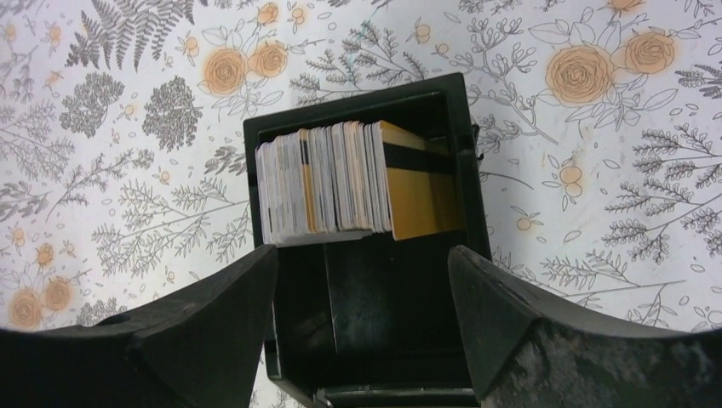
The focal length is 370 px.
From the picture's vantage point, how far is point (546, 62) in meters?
0.242

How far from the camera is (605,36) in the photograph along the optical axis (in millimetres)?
235

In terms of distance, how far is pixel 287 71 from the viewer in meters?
0.287

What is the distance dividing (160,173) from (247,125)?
0.152 meters

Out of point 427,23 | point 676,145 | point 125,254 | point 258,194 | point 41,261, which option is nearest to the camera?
point 258,194

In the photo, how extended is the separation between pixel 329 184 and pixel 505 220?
127mm

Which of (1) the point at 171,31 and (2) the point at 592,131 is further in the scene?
(1) the point at 171,31

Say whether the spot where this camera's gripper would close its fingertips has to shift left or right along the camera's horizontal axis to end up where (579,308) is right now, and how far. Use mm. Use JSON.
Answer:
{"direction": "right", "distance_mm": 51}

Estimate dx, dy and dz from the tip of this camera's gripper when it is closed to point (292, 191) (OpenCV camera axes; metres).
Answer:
(-0.036, -0.027, 0.038)

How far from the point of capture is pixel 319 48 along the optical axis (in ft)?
0.924

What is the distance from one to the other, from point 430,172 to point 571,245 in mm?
106

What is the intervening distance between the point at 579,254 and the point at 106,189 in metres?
0.379

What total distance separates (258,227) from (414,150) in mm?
94

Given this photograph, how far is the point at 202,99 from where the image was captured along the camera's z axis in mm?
304

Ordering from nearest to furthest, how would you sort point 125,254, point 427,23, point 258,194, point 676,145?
point 258,194, point 676,145, point 427,23, point 125,254

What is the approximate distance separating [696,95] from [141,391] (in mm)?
304

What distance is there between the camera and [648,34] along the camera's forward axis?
0.229 m

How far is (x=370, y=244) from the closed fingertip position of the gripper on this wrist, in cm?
11.2

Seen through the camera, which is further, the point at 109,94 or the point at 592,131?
the point at 109,94

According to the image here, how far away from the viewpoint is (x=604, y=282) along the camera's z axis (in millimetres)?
227

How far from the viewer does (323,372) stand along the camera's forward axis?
238mm

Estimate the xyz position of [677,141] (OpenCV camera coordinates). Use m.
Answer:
(0.191, -0.041, 0.222)

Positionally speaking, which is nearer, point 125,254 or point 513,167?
point 513,167

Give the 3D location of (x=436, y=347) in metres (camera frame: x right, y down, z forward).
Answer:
(0.048, 0.093, 0.246)

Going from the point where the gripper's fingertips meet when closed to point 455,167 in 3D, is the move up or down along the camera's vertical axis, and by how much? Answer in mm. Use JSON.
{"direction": "up", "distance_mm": 38}

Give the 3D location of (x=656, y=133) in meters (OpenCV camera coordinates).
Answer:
(0.180, -0.046, 0.225)

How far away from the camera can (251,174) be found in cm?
20.0
